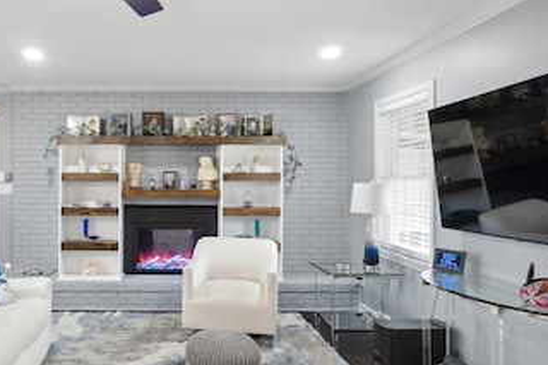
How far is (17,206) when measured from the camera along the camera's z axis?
541 centimetres

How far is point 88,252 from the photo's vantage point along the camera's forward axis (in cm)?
547

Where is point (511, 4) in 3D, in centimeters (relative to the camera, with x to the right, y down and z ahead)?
(137, -106, 334)

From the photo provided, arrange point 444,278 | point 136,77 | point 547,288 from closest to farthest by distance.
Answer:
1. point 547,288
2. point 444,278
3. point 136,77

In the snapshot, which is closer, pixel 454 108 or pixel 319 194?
pixel 454 108

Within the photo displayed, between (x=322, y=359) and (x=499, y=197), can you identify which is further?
(x=322, y=359)

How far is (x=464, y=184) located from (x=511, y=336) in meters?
0.94

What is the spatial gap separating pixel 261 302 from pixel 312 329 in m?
0.73

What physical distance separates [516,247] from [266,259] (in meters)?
2.01

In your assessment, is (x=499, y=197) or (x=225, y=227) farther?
(x=225, y=227)

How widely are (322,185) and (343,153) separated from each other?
1.49 ft

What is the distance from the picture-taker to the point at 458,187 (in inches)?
139

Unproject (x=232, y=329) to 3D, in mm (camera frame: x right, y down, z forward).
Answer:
(-353, 1180, 4006)

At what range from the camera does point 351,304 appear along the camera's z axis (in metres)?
5.60

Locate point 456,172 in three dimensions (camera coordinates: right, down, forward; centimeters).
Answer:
(113, -6, 352)

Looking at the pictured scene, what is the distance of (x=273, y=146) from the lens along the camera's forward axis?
231 inches

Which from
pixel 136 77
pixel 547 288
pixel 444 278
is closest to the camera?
pixel 547 288

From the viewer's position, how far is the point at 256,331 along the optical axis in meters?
4.05

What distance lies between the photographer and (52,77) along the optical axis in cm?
505

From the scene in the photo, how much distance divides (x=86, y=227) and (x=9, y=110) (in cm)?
168

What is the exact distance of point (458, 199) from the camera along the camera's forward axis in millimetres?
3568

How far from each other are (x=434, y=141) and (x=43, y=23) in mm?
2877

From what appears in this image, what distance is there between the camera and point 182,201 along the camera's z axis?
5738mm
